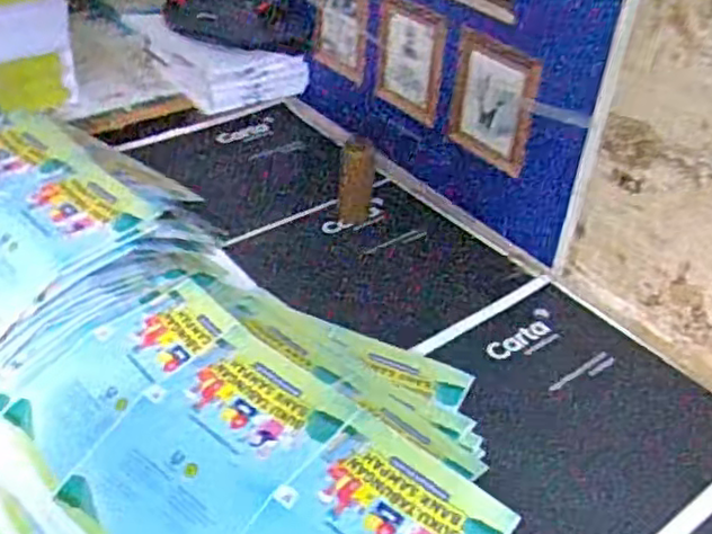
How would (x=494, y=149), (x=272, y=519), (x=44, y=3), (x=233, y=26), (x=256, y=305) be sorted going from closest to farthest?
(x=272, y=519)
(x=256, y=305)
(x=494, y=149)
(x=44, y=3)
(x=233, y=26)

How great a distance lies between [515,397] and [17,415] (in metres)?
0.465

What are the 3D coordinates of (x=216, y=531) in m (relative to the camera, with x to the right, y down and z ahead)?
(-0.104, 0.197, 0.551)

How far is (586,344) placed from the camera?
0.785 m

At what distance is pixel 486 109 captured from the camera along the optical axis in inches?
34.97

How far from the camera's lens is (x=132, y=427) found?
617mm

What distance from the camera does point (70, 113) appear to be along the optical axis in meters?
1.132

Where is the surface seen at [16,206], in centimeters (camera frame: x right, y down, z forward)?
(-35.6, -6.3, 77.6)

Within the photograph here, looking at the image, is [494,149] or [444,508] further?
[494,149]

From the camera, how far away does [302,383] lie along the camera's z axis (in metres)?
0.645

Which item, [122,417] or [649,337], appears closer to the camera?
[122,417]

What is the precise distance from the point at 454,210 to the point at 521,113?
0.149 meters

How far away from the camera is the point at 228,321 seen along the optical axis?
70.2 centimetres

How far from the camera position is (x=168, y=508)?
0.569 m

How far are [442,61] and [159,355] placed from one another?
51.1 cm

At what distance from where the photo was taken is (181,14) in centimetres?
122.1

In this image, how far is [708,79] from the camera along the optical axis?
652mm

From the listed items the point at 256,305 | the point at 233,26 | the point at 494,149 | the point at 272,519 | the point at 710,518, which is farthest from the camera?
the point at 233,26

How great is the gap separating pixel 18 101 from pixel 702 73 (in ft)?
2.954

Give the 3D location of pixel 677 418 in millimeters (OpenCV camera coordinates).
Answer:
(306, 144, 702)

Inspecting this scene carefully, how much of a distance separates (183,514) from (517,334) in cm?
39.8

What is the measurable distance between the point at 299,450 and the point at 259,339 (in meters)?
0.141

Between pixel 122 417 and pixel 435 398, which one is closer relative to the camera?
pixel 122 417
